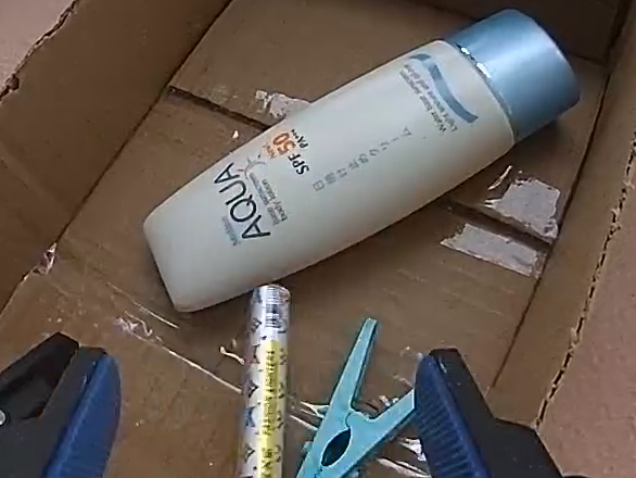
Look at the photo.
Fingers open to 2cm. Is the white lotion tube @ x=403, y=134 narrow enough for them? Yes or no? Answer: No
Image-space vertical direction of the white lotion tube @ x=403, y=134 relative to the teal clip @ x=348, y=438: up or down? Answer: Up
